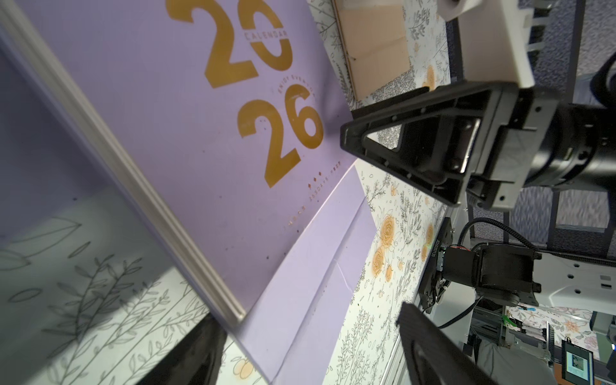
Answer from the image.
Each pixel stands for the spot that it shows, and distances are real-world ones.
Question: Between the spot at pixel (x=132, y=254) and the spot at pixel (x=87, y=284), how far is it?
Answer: 0.017 m

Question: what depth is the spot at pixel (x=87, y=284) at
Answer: 0.090 m

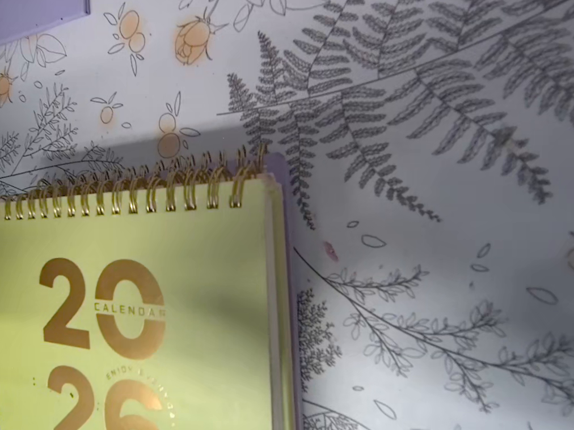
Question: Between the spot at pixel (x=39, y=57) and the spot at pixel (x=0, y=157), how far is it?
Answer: 0.066 m

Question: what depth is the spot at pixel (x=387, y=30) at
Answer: 0.149 m

